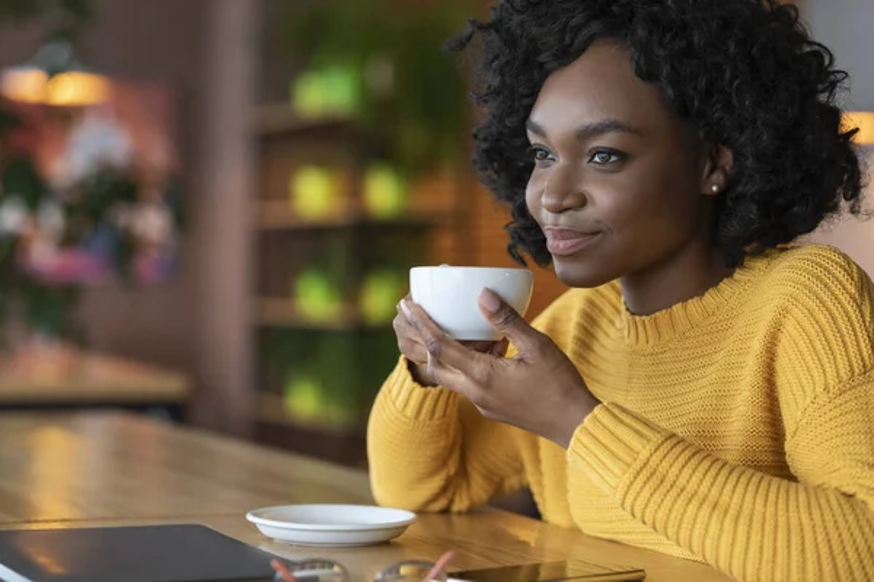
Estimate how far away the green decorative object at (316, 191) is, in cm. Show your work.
Edges: (312, 164), (312, 218)
Physical size ≈ 21.2 cm
Apparent size = 218 - 164 = 54 px
Focal length ≈ 1430 px
Distance from the camera = focal length · physical size / apparent size = 1430 · 21.2 / 54 = 561.4 cm
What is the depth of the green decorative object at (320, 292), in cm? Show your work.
Edges: (318, 270), (318, 322)
Physical size ≈ 20.5 cm
Apparent size = 322 - 270 = 52 px
Distance from the camera = focal length · physical size / apparent size = 1430 · 20.5 / 52 = 563.8 cm
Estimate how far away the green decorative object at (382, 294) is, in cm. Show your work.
Edges: (382, 268), (382, 326)
Physical size ≈ 21.7 cm
Apparent size = 326 - 268 = 58 px
Distance from the camera = focal length · physical size / apparent size = 1430 · 21.7 / 58 = 535.0 cm
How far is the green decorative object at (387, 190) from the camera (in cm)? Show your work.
Edges: (384, 163), (384, 217)
Physical size ≈ 19.9 cm
Apparent size = 217 - 163 = 54 px
Distance from the camera = focal length · physical size / apparent size = 1430 · 19.9 / 54 = 527.0 cm
